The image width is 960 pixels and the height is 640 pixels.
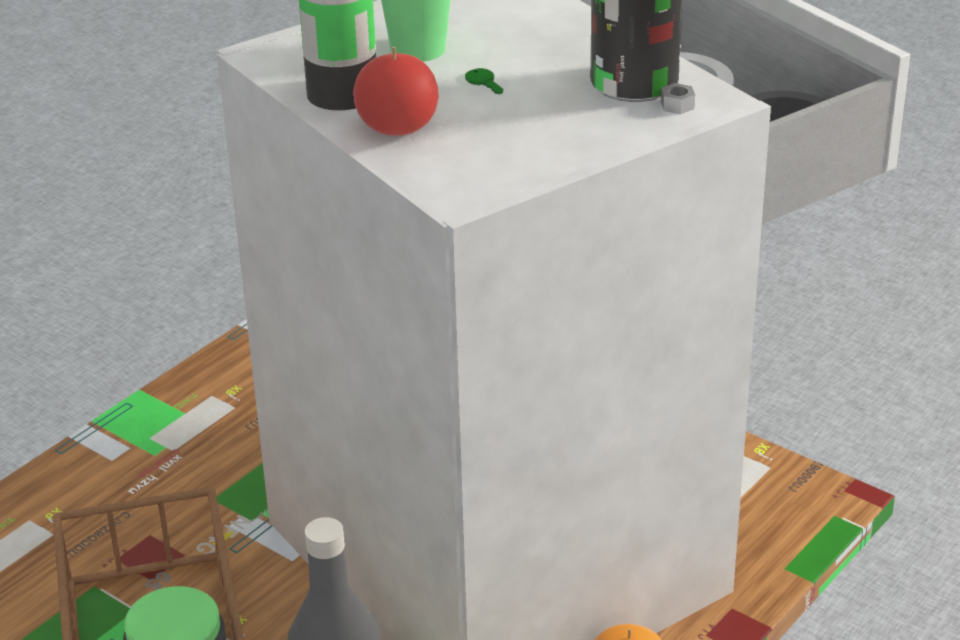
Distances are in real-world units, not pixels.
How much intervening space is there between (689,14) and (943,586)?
5.040 ft

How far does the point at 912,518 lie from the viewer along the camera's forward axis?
3197 millimetres

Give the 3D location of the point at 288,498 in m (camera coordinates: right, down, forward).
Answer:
(-0.191, 0.178, 1.853)

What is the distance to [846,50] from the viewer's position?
1.672 meters

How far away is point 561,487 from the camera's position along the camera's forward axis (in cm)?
159.1

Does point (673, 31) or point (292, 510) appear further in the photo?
point (292, 510)

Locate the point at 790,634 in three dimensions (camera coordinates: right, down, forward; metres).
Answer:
(0.498, 0.504, 2.973)

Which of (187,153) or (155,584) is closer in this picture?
(155,584)

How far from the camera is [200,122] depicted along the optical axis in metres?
4.416

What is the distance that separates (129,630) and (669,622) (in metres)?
0.518

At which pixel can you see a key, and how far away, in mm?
[483, 79], 1561 mm

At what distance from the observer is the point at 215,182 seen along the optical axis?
4183 millimetres

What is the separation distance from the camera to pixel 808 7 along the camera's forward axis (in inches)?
67.05

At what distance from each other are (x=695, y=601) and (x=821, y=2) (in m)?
3.355

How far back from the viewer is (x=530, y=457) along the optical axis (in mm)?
1548

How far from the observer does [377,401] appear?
1.588 m

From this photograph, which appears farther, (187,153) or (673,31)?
(187,153)

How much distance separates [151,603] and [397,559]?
22.1 cm
